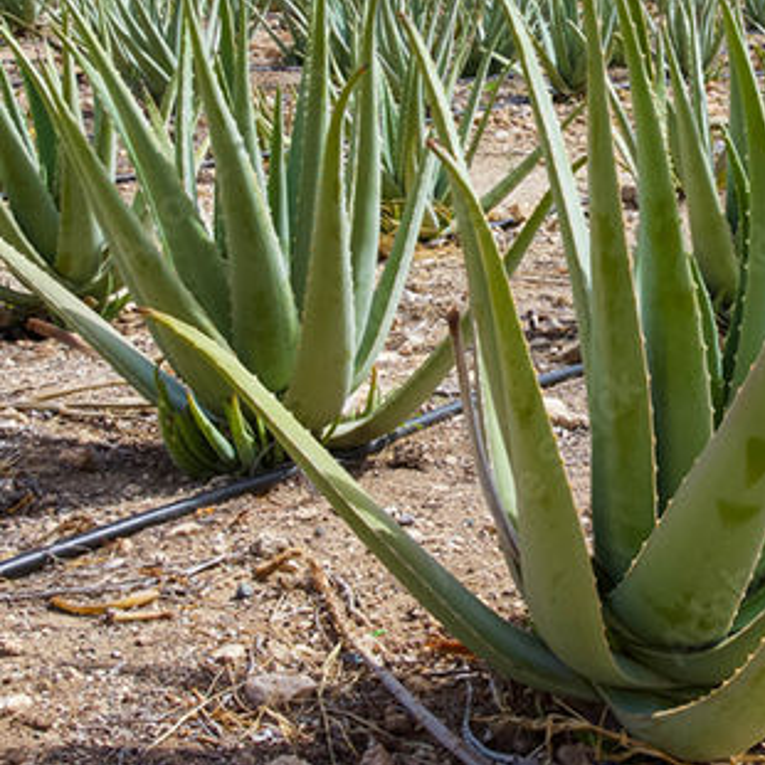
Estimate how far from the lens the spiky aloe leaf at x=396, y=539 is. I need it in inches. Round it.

50

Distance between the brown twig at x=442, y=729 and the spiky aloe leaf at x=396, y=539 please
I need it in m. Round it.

0.16

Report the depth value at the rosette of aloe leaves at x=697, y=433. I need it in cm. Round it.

125

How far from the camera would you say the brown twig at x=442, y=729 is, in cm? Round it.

131

